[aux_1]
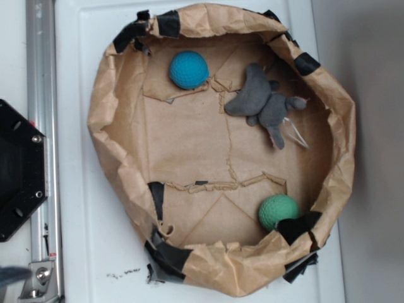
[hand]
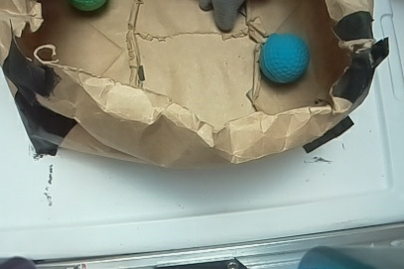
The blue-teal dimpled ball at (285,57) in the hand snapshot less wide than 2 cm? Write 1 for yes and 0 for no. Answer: 0
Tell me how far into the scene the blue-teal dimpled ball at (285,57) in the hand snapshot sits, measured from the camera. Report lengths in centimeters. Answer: I'd estimate 26.2 cm.
